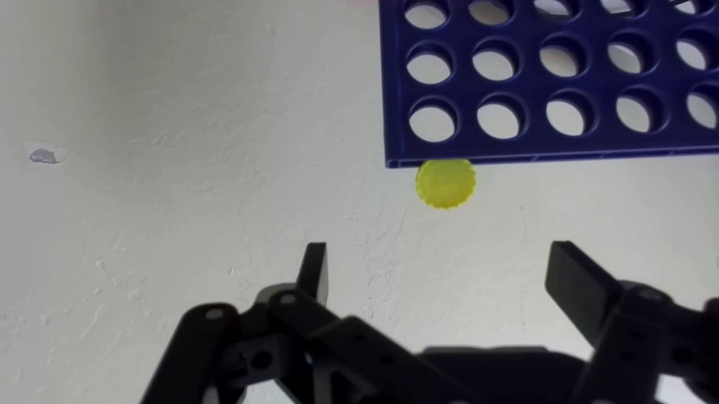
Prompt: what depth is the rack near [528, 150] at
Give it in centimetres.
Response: 20.4 centimetres.

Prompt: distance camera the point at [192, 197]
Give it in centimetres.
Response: 29.3 centimetres.

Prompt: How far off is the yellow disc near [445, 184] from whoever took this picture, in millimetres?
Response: 216 millimetres.

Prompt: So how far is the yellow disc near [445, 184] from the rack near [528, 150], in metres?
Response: 0.043 metres.

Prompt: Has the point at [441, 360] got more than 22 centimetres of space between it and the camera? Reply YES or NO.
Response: NO.

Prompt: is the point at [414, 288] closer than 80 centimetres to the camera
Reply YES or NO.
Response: YES.

